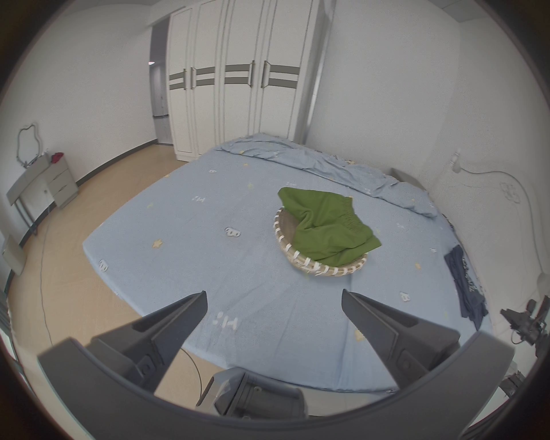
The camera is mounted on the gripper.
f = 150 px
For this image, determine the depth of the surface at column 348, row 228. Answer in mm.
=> About 419 mm from the camera.
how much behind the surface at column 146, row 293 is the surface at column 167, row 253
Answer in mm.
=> 90 mm.
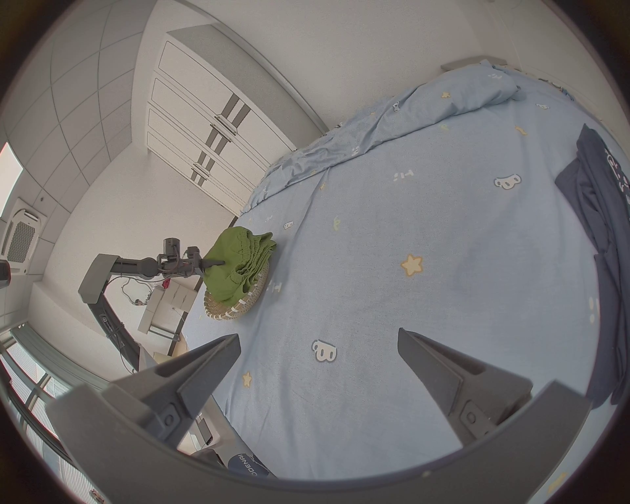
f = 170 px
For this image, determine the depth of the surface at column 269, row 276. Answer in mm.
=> About 495 mm from the camera.
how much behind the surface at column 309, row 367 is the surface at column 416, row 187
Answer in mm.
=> 56 mm.
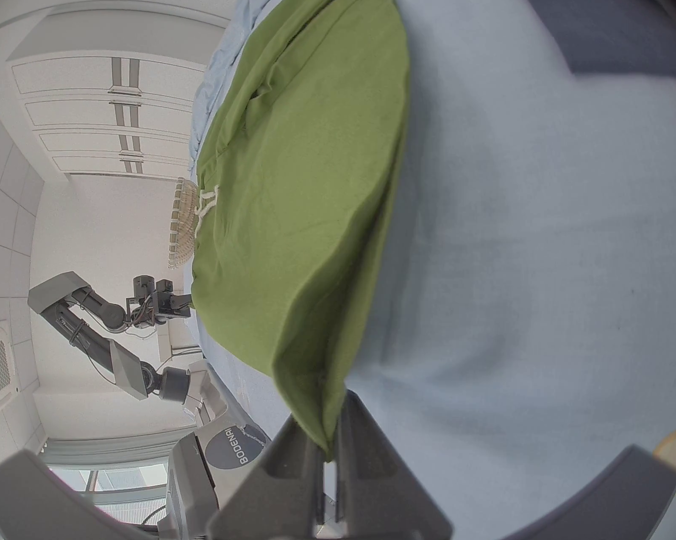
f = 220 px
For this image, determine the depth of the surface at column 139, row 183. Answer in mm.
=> About 1883 mm from the camera.
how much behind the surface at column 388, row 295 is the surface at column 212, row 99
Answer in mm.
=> 575 mm.
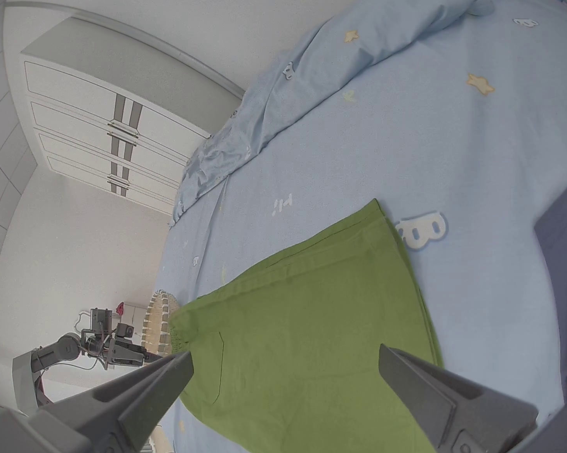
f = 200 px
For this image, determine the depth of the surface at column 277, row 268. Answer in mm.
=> About 259 mm from the camera.
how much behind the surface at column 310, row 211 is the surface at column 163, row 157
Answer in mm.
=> 1109 mm.
